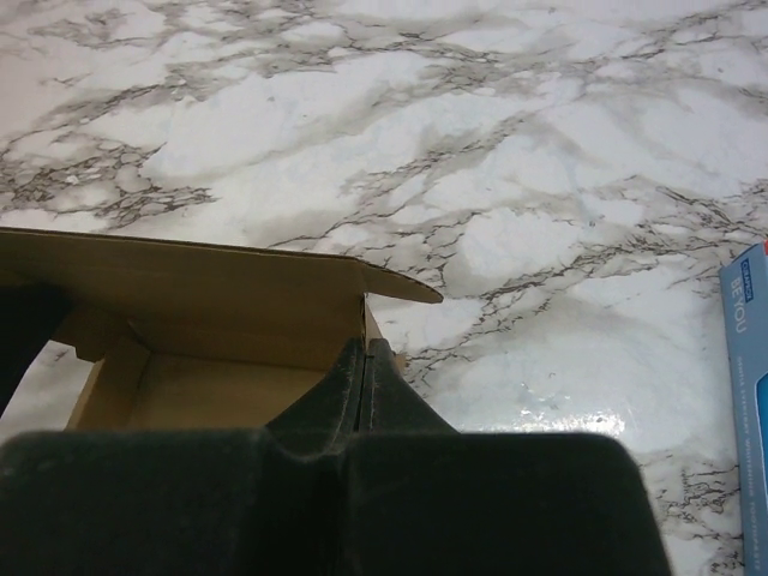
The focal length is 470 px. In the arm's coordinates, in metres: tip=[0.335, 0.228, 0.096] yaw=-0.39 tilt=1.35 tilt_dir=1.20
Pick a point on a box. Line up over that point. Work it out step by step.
Box: pixel (742, 279)
Where the gripper would land: (385, 410)
Offset right in the picture ≈ 0.175 m
Offset up in the picture ≈ 0.056 m
Picture right, in the arm's axes = (cos(yaw), sin(yaw)) = (cos(-0.39), sin(-0.39)) = (0.925, -0.380)
Picture up, in the arm's axes = (-sin(yaw), cos(yaw)) = (0.380, 0.925)
Move = offset right × picture right + offset up × picture up = 0.175 × (0.925, -0.380) + 0.056 × (0.380, 0.925) = (0.183, -0.015) m
New position = tip + move = (0.335, 0.228) + (0.183, -0.015) = (0.518, 0.213) m
Distance to move = √(0.183² + (-0.015)²) = 0.184 m
Lined up to begin with (within 0.02 m)? 0.184 ≥ 0.02, so no
